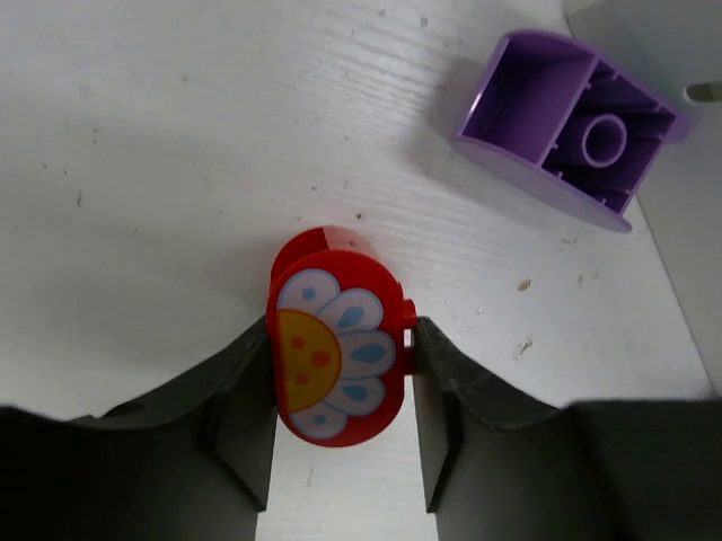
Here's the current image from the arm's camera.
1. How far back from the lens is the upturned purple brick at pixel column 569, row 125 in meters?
0.117m.
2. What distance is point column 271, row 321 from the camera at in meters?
0.118m.
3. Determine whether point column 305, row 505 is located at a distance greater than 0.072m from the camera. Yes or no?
Yes.
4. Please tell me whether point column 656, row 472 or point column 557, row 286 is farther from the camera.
Point column 557, row 286.
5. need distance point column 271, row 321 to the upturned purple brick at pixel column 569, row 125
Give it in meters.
0.095m.
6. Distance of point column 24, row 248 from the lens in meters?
0.130m.
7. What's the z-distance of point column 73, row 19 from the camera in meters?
0.116m.
